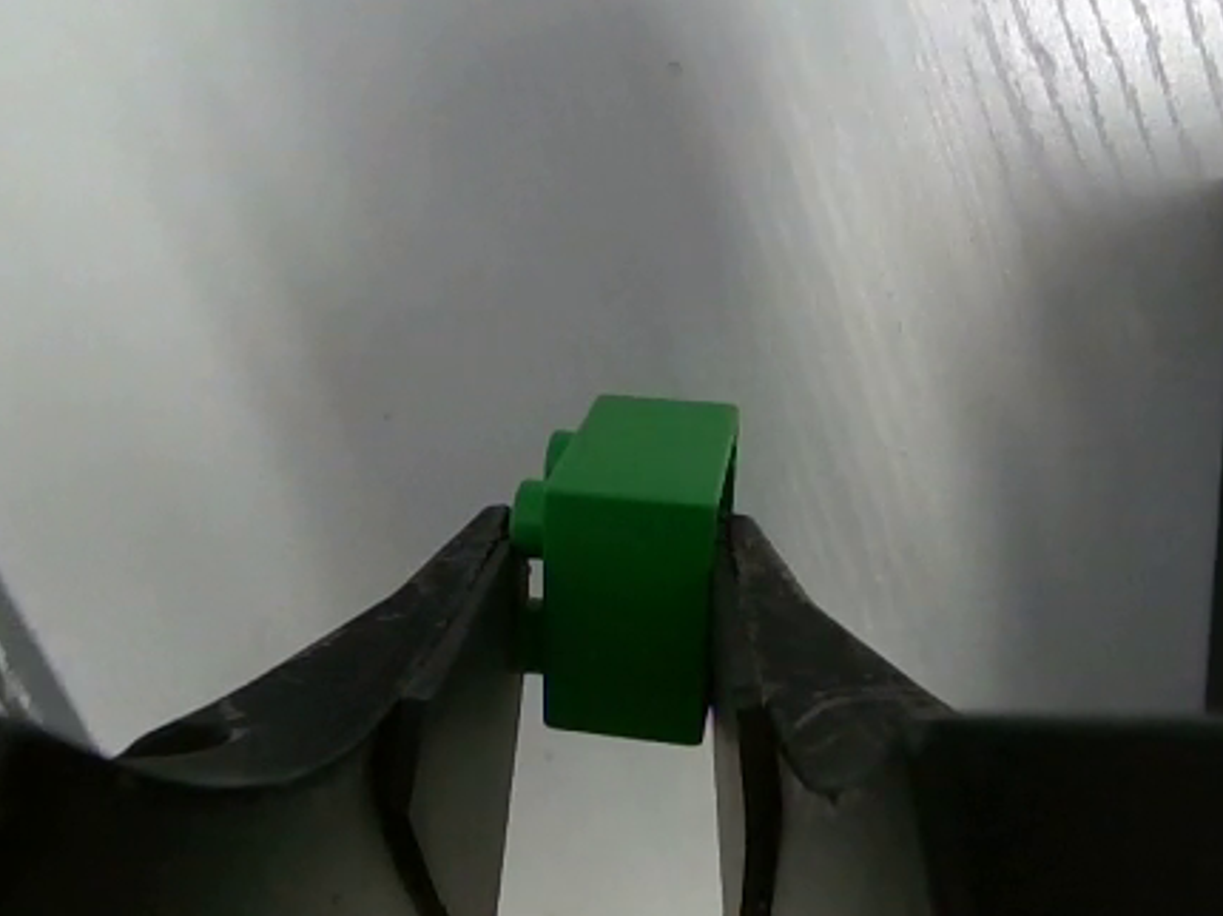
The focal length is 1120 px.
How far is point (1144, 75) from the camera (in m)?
0.16
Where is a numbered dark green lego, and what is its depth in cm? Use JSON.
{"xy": [627, 507], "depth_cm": 12.7}
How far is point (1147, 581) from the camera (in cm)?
17.8
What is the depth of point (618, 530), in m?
0.13
